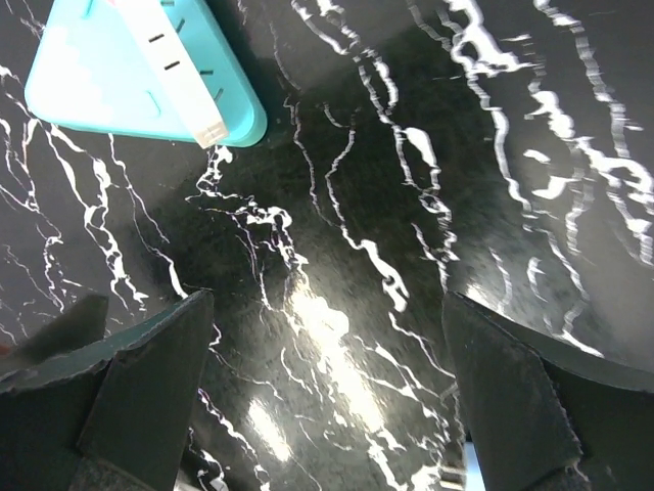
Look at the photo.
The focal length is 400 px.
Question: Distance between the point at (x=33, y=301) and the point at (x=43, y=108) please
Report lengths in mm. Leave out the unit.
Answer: 184

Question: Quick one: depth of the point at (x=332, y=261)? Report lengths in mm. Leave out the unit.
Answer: 266

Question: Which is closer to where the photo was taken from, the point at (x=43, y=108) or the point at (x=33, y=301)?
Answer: point at (x=43, y=108)

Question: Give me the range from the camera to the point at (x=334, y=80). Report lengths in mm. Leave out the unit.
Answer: 238

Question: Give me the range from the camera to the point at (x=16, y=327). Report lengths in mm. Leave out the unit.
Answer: 345

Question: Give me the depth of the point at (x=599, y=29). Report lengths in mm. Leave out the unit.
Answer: 204

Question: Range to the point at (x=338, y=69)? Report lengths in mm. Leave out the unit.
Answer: 236

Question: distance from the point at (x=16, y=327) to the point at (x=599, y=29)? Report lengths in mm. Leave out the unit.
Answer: 472

